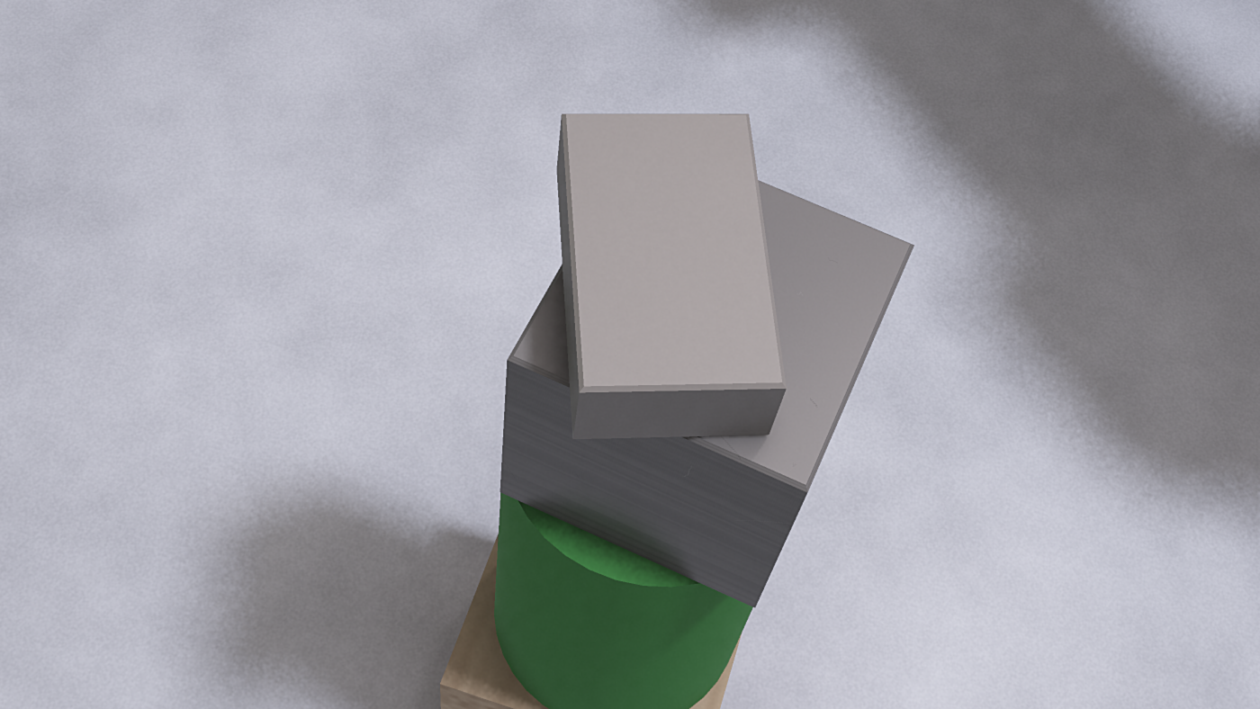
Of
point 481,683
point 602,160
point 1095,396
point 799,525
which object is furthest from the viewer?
point 1095,396

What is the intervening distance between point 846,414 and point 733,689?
7.6cm

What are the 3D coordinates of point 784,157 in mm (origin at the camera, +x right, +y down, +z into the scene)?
(41, -52, 421)

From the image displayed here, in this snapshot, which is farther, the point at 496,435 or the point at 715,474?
the point at 496,435

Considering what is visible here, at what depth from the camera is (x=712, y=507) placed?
20.6cm

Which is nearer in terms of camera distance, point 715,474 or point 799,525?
point 715,474

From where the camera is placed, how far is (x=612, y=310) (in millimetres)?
187

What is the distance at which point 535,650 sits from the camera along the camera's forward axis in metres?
0.270

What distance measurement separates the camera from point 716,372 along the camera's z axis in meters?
0.184

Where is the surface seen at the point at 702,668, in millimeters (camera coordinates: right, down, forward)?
(12, 54, 270)

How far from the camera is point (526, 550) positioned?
0.241 metres

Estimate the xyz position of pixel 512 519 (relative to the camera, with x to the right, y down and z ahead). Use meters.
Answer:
(-0.018, 0.025, 0.241)

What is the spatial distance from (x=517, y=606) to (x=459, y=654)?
0.035m

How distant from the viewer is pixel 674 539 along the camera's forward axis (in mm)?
219

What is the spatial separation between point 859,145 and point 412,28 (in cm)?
12.5

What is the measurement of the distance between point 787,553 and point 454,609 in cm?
7.7

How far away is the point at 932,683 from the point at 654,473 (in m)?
0.170

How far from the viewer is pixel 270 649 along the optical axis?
0.342 metres

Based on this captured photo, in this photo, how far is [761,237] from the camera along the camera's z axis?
19.4 centimetres

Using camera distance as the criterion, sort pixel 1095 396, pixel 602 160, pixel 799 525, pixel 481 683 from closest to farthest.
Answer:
pixel 602 160 < pixel 481 683 < pixel 799 525 < pixel 1095 396

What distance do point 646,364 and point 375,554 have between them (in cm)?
18.7

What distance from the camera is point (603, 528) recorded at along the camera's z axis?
22.7 centimetres

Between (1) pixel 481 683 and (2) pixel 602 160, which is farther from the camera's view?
(1) pixel 481 683
